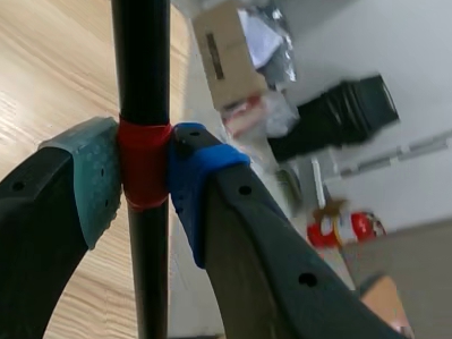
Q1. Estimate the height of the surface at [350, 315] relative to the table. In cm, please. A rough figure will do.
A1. About 30 cm

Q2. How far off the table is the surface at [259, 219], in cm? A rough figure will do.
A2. About 29 cm

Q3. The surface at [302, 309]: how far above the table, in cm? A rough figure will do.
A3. About 30 cm

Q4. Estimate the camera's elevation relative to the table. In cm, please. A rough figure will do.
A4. About 33 cm

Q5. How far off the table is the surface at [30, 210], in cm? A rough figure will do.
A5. About 26 cm

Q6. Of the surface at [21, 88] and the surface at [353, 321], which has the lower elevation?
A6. The surface at [21, 88]

